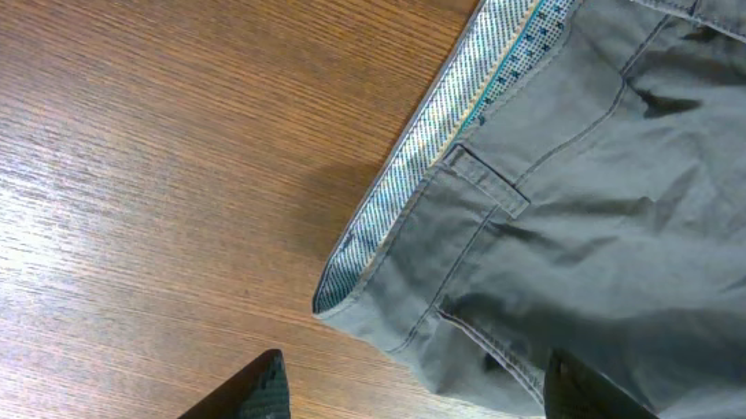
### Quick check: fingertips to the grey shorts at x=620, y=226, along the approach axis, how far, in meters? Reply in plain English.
The along-axis distance from the fingertips to the grey shorts at x=620, y=226 works out to 0.119m.

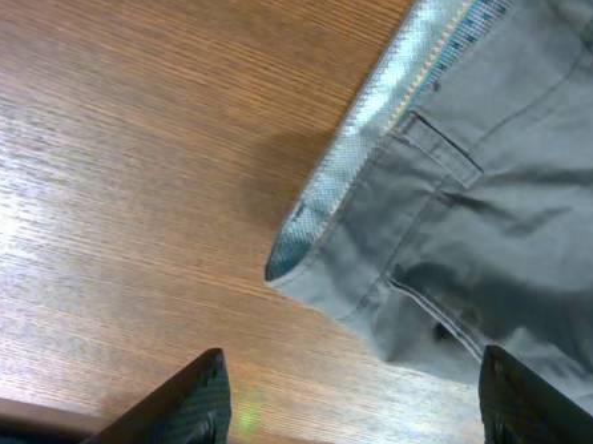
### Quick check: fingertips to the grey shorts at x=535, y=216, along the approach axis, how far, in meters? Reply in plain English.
The along-axis distance from the fingertips to the grey shorts at x=535, y=216 works out to 0.118m.

